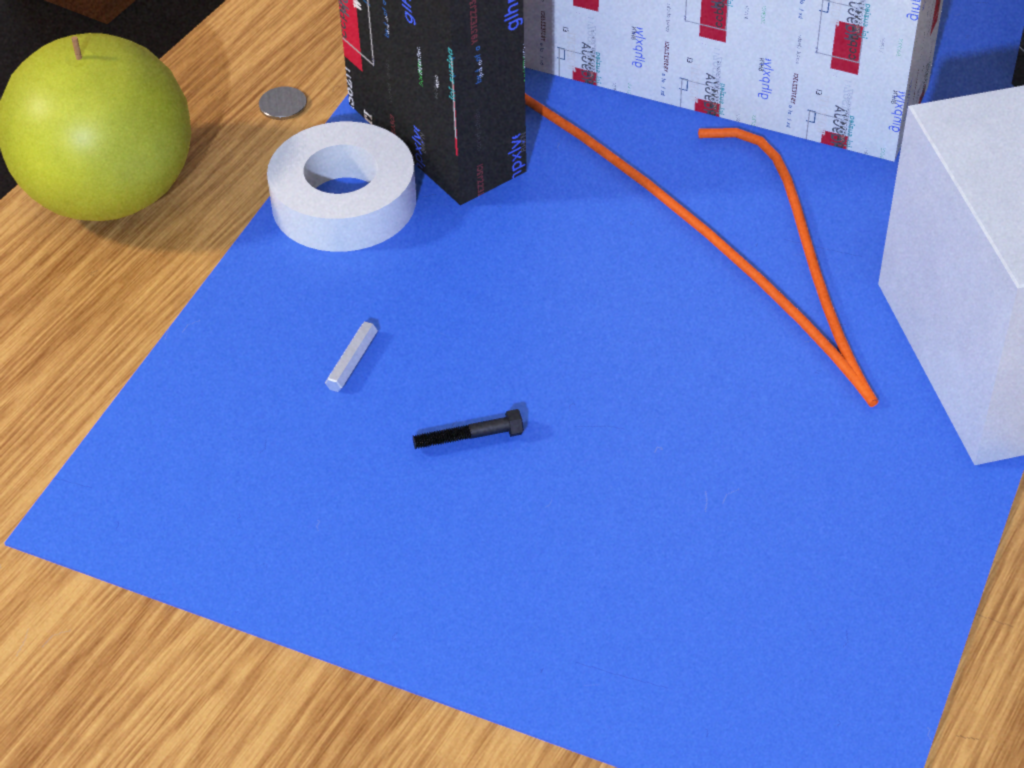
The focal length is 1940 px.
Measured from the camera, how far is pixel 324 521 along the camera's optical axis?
727mm

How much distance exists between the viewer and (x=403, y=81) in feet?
2.73

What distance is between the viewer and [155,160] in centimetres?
80.7

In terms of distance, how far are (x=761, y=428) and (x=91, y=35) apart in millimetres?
327

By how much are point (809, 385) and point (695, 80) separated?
174mm

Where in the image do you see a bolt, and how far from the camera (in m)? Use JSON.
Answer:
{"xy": [473, 430], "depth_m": 0.747}

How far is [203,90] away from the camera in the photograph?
2.966 feet

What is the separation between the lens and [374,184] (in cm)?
82.6

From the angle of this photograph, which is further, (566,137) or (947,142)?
(566,137)

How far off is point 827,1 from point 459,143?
16.5 cm

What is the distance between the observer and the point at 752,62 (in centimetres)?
85.1

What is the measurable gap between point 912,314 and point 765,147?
126 mm

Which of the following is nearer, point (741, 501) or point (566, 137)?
point (741, 501)

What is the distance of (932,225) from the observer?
73.4 cm

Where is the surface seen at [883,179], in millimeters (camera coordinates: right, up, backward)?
(163, 90, -851)

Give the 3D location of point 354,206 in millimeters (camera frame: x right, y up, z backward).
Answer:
(-66, 75, -817)

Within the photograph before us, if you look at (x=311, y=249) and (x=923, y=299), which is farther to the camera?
(x=311, y=249)

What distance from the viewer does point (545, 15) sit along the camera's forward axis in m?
0.88
